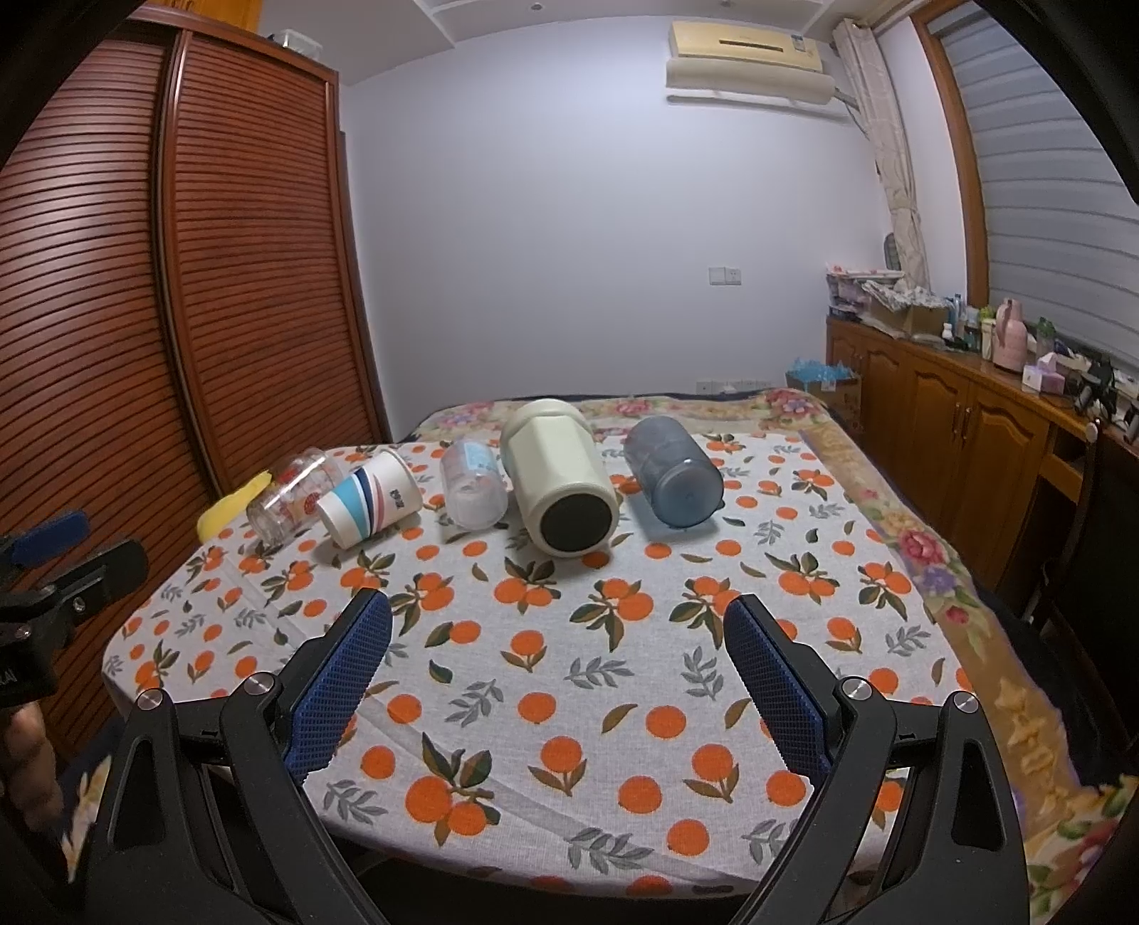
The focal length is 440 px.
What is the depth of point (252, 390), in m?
0.858
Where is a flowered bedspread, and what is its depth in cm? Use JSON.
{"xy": [926, 556], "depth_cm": 58.9}
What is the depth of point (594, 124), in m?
1.682
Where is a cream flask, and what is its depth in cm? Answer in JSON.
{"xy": [559, 481], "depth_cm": 30.5}
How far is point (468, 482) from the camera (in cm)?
36.3
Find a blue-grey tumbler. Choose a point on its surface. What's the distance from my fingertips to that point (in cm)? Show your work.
Where the fingertips would meet: pixel (561, 592), depth ≈ 12.9 cm
Blue-grey tumbler: pixel (673, 472), depth ≈ 33.2 cm
Forward = object depth − fingertip depth = 33.2 − 12.9 = 20.3 cm
Right of the fingertips ≈ 8.9 cm
Down from the fingertips ≈ -3.6 cm
Distance = √(forward² + right² + down²) = √(20.3² + 8.9² + (-3.6)²) = 22.5 cm
